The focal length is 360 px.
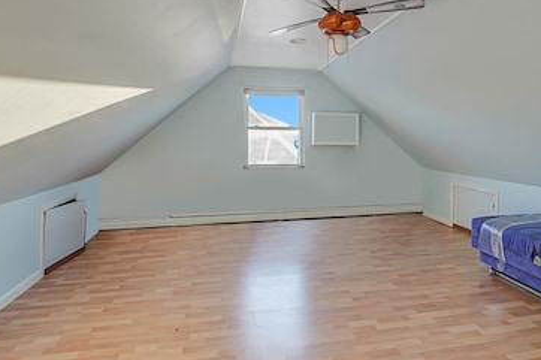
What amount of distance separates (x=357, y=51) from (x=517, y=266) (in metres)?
2.54

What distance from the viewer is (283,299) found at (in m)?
3.01

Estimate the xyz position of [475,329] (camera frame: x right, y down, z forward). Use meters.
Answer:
(1.42, 1.00, 2.48)

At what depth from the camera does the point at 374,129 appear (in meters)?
5.68

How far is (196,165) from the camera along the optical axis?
5286 millimetres

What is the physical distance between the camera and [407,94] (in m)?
3.71

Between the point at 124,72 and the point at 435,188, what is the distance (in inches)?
193

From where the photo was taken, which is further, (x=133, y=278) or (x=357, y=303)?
(x=133, y=278)

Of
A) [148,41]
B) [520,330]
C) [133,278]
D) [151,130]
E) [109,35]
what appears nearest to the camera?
[109,35]

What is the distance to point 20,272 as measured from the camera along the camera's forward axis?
315 centimetres

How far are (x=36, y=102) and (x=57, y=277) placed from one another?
7.89 feet

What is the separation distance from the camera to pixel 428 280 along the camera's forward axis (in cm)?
330

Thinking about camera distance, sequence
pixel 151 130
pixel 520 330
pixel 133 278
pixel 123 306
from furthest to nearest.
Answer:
pixel 151 130, pixel 133 278, pixel 123 306, pixel 520 330

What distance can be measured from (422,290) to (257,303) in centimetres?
140

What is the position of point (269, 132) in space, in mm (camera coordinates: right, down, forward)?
(16, -775, 5491)

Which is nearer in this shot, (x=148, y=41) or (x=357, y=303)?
(x=148, y=41)

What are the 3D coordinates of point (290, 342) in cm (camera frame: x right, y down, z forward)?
(15, 102, 242)

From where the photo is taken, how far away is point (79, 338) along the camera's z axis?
8.34 ft

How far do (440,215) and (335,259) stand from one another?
241cm

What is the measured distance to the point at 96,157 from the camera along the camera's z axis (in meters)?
3.78

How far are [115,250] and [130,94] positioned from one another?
2386 mm

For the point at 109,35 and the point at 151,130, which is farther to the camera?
the point at 151,130

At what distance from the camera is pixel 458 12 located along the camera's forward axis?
86.6 inches
